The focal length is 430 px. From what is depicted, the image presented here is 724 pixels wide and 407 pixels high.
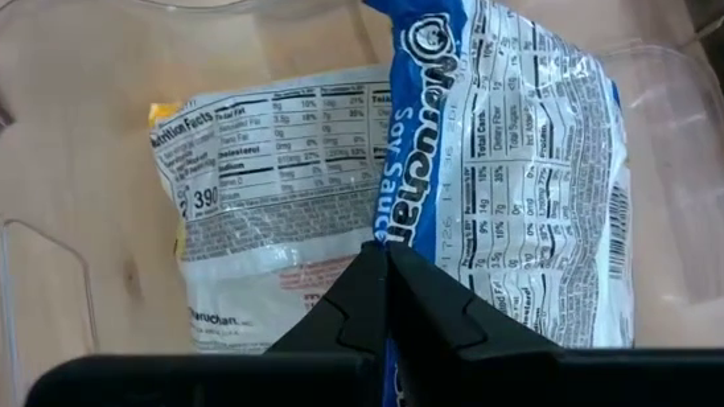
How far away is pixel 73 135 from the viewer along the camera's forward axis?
0.669ft

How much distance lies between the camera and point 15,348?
198 mm

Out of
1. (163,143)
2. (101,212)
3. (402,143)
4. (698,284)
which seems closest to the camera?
(402,143)

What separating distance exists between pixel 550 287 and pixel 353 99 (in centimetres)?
8.1

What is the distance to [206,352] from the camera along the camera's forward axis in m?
0.143

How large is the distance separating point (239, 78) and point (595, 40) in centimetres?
16.1

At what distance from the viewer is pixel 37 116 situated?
0.676 feet

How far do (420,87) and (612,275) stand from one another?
0.085 meters

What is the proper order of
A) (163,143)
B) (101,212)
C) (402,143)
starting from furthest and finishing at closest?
1. (101,212)
2. (163,143)
3. (402,143)

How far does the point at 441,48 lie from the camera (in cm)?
11.8

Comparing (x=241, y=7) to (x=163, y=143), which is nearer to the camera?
(x=163, y=143)

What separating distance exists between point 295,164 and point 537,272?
0.078 metres

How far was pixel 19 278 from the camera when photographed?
0.200 m

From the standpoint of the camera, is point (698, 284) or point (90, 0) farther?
point (90, 0)

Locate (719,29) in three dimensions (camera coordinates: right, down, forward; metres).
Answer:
(0.149, -0.072, 0.178)

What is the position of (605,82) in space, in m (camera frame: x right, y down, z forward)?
(0.078, -0.039, 0.138)

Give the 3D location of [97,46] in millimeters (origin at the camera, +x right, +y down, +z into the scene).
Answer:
(-131, -78, 207)

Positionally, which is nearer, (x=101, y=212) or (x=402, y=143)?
(x=402, y=143)

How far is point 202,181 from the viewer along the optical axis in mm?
137

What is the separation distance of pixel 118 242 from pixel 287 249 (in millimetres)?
112

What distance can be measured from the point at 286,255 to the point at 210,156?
1.58 inches

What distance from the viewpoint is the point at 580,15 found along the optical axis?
0.190 meters

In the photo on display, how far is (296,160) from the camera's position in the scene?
13.4 cm
